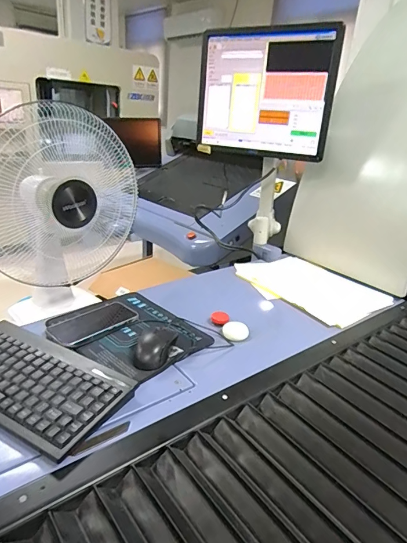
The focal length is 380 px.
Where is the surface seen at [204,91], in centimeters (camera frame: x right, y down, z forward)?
(0.2, -50.7, 106.3)

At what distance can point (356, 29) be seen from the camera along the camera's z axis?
1.79 meters

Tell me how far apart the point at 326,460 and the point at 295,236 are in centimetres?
73.4

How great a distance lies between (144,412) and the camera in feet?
1.70

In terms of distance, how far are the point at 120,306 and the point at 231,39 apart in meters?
0.77

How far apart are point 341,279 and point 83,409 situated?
75.2cm

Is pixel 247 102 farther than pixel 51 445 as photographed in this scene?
Yes

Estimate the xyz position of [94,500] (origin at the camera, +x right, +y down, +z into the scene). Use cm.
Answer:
(-11.8, 24.7, 40.5)

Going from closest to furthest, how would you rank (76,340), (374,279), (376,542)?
1. (376,542)
2. (76,340)
3. (374,279)

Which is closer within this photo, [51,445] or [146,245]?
[51,445]

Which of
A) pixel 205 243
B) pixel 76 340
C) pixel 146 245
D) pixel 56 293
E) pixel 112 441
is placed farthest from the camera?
pixel 146 245

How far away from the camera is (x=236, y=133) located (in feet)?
3.46

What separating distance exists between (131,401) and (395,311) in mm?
631

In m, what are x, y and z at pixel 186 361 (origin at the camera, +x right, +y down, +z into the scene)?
(-0.028, 0.151, 0.633)

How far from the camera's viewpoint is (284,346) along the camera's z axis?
69.3 cm

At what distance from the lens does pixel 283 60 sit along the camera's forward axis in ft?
3.08

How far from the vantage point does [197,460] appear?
469 millimetres

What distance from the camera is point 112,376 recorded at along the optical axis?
55.1cm

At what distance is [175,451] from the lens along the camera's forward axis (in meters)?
0.48

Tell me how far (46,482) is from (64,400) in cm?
10.3

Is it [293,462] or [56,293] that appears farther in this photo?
[56,293]

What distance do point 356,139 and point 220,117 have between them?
379 millimetres

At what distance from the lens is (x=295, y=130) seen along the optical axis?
3.166 ft
